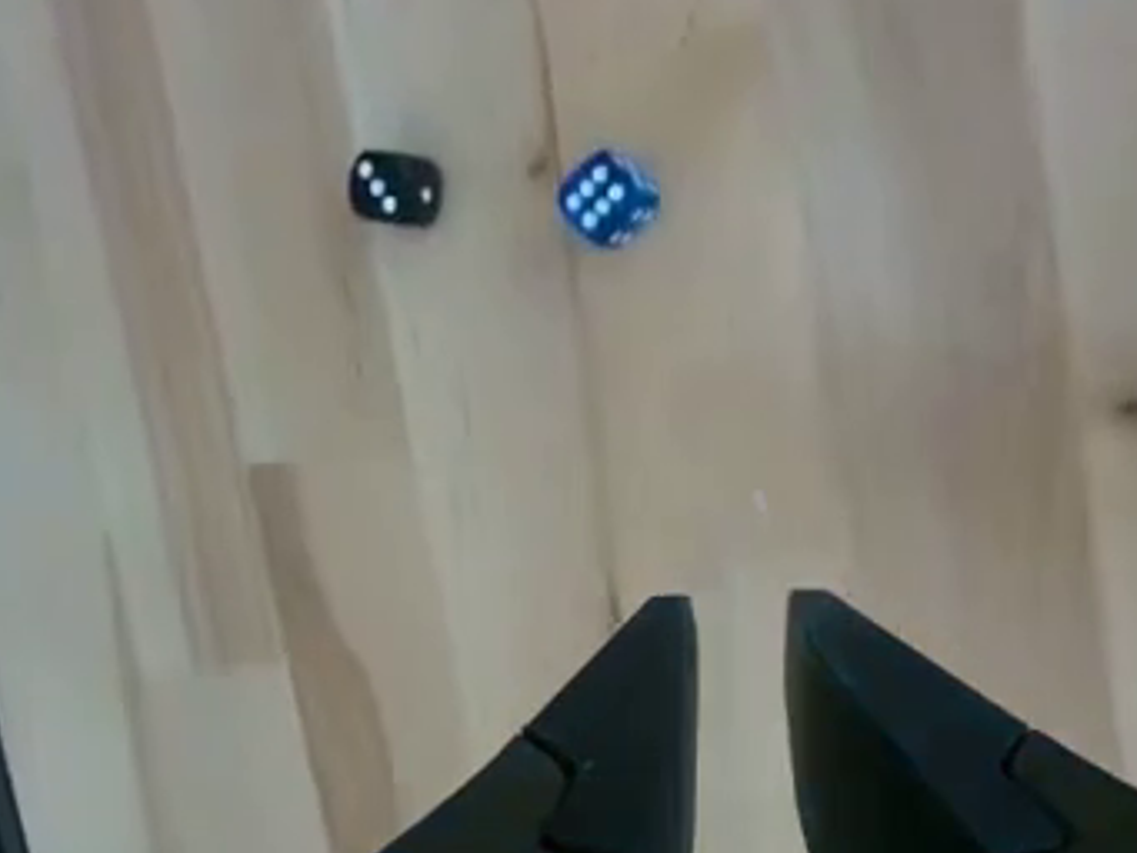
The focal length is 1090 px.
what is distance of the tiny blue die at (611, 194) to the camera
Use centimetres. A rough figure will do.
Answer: About 20 centimetres.
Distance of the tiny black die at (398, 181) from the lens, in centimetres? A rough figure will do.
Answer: About 22 centimetres.
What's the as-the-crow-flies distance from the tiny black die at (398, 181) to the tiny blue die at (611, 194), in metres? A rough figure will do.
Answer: About 0.05 metres.
